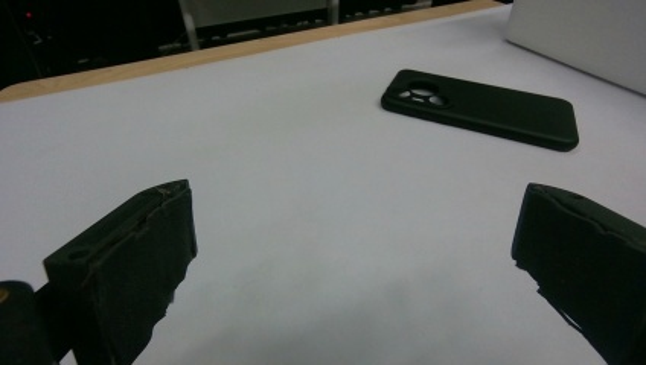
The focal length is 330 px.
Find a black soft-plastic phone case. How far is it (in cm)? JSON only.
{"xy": [512, 114], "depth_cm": 28.6}
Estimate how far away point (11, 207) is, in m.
0.22
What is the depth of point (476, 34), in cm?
45.4
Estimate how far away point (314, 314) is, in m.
0.17
